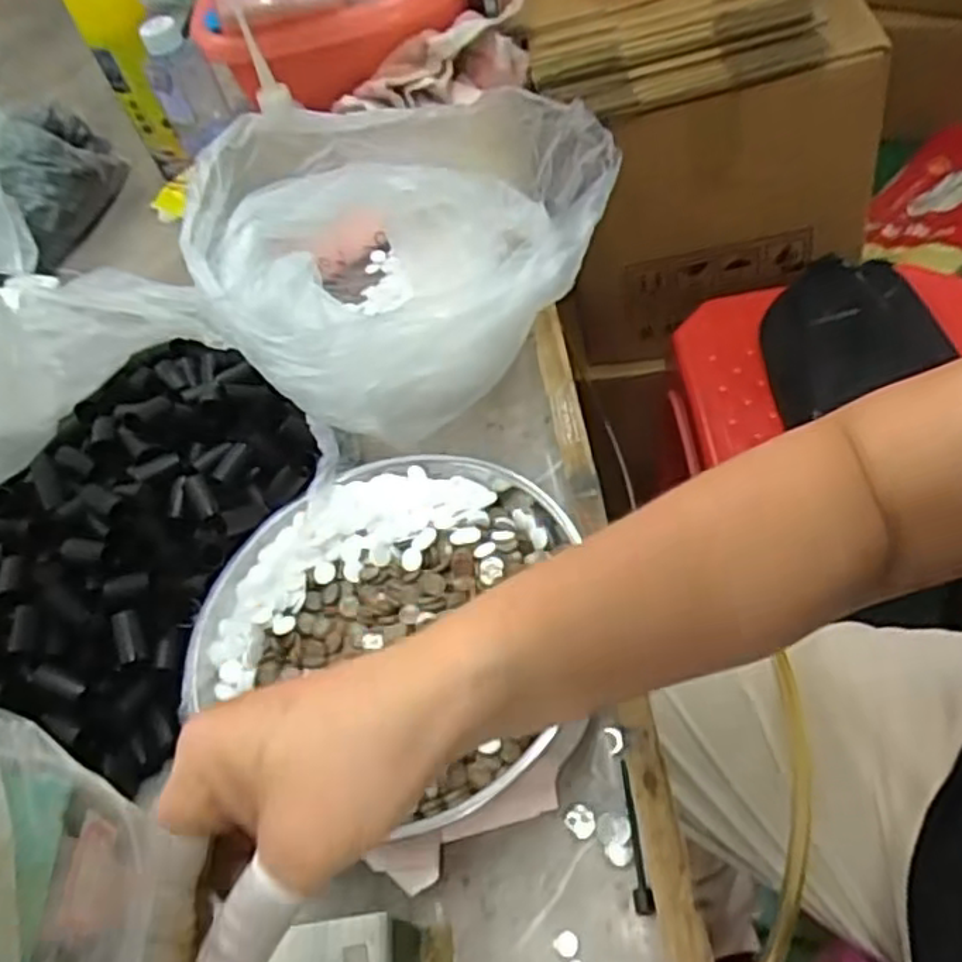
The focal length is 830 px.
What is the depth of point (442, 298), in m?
0.520
